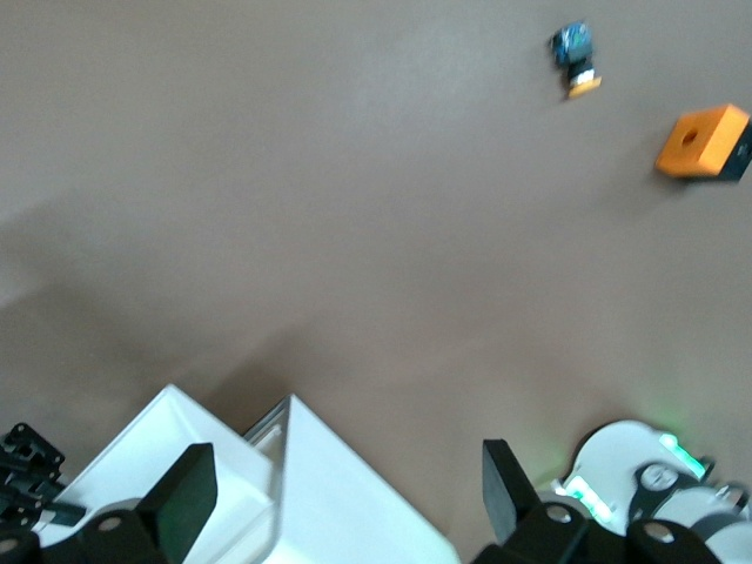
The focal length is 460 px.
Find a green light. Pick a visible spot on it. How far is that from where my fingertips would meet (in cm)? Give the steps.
Where the fingertips would meet: at (349, 449), depth ~ 16.4 cm
Green light: at (670, 441), depth ~ 69.8 cm
Ahead = object depth - fingertip depth = 69.8 - 16.4 = 53.4 cm
Right of the fingertips ~ 46.2 cm
Down from the fingertips ~ 18.4 cm
Straight-line distance = sqrt(ahead**2 + right**2 + down**2) = sqrt(53.4**2 + 46.2**2 + 18.4**2) = 73.0 cm
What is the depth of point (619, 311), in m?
0.655
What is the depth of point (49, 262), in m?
0.542
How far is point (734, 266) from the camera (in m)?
0.662
